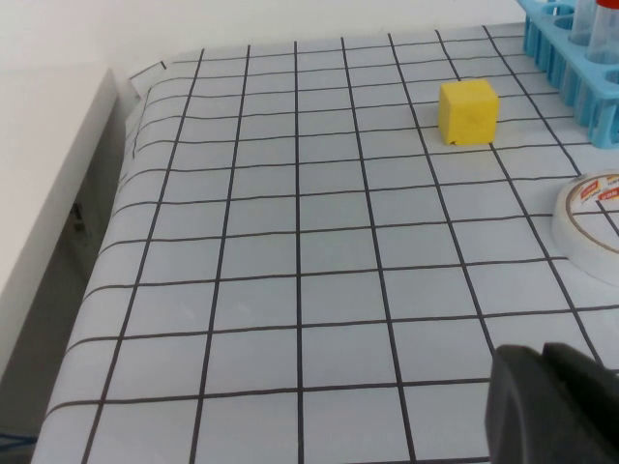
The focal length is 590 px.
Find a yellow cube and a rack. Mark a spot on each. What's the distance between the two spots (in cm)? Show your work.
Yellow cube: at (469, 110), depth ≈ 44.9 cm
Rack: at (571, 58), depth ≈ 46.4 cm
Offset in the image plane ≈ 9.4 cm
Depth offset = 46.4 - 44.9 = 1.5 cm
Straight-line distance = √(offset in the image plane² + depth offset²) = √(9.4² + 1.5²) = 9.5 cm
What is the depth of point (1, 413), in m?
0.508
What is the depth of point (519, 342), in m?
0.313
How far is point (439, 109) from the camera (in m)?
0.482
